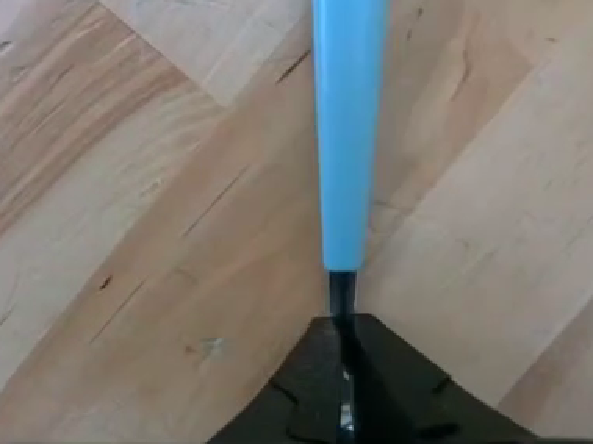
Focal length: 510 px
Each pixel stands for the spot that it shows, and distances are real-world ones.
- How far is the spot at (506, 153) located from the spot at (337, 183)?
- Measured in 3D, the distance from the spot at (506, 153) to the spot at (337, 183) is 3.5cm.
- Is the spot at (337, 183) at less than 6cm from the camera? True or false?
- false
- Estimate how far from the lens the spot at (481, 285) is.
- The distance between the camera and the spot at (481, 285) comes out to 10.4cm.
